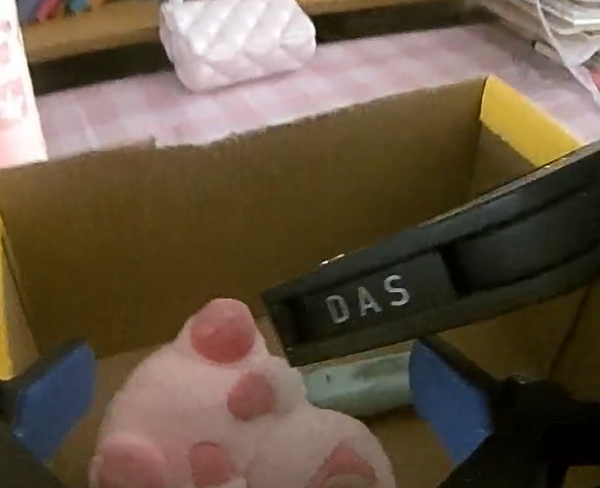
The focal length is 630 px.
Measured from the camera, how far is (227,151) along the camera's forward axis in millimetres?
256

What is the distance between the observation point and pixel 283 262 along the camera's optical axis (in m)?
0.306

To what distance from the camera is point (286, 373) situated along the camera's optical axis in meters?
0.214

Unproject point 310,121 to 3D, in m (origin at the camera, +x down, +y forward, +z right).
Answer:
(-0.051, 0.265, 0.005)

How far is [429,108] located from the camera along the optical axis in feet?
0.936

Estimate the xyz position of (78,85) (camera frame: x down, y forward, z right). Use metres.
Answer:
(-0.149, 0.564, -0.210)

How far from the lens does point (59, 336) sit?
27.9 cm

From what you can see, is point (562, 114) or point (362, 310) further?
point (562, 114)

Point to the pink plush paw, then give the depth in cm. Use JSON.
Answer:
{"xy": [242, 443], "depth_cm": 19.8}

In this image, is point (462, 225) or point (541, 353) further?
point (541, 353)

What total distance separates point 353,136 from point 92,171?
0.373 feet

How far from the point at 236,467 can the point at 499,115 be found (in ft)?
0.647

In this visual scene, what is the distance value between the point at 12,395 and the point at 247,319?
0.125 metres

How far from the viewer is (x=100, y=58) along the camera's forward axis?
22.37 inches

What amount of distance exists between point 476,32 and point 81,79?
1.380 ft

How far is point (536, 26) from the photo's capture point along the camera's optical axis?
0.555m

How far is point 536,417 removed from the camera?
0.290 feet

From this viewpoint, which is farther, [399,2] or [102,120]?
[399,2]
